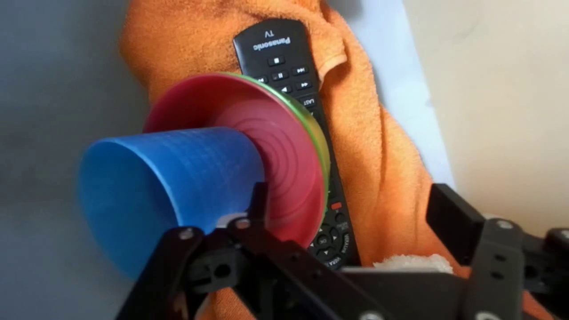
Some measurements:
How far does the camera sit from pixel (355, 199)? 10.2 inches from the camera.
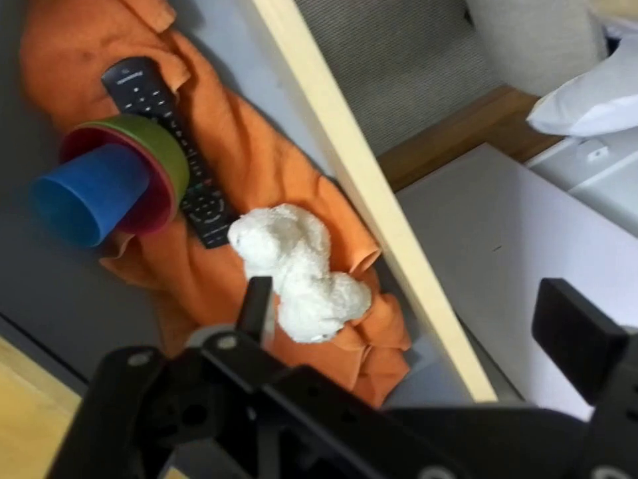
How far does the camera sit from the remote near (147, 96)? 18.3 inches from the camera.
